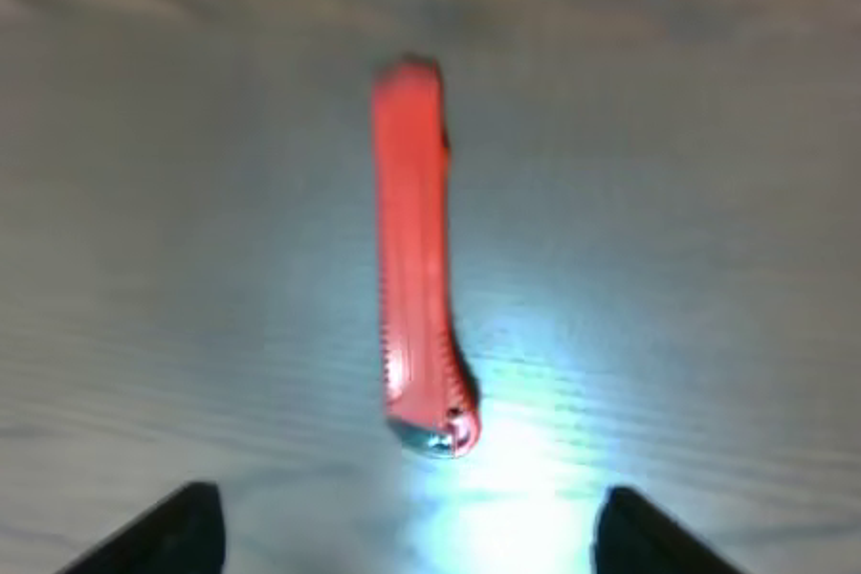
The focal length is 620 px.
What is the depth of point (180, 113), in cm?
23.0
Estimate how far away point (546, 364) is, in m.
0.248
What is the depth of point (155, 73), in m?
0.226
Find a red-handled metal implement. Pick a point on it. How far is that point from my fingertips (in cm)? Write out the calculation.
Where the fingertips would meet: pixel (398, 517), depth ≈ 9.5 cm
Red-handled metal implement: pixel (429, 383), depth ≈ 24.1 cm
Ahead = object depth − fingertip depth = 24.1 − 9.5 = 14.6 cm
Right of the fingertips ≈ 1.1 cm
Down from the fingertips ≈ -0.1 cm
Straight-line distance = √(ahead² + right² + down²) = √(14.6² + 1.1² + (-0.1)²) = 14.6 cm
